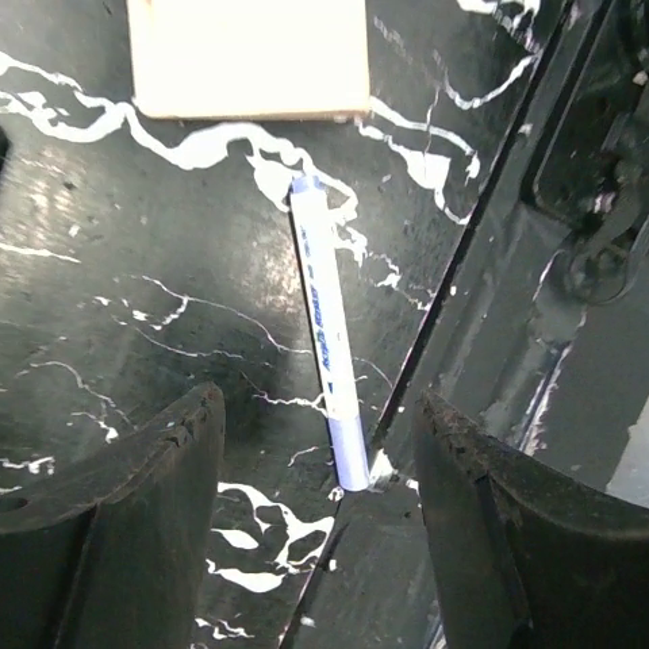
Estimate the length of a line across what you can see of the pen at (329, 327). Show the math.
True size ≈ 12.3 cm
Opposite edges: (305, 176), (355, 489)
Apparent size = √((355 - 305)² + (489 - 176)²) = 317 px
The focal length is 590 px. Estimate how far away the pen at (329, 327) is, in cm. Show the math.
Depth = focal length · true size / apparent size = 590 · 12.3 / 317 = 22.9 cm
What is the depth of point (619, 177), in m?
0.245
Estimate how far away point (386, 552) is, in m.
0.253
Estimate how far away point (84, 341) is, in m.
0.205
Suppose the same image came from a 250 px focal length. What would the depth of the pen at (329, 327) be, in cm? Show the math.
Depth = focal length · true size / apparent size = 250 · 12.3 / 317 = 9.7 cm
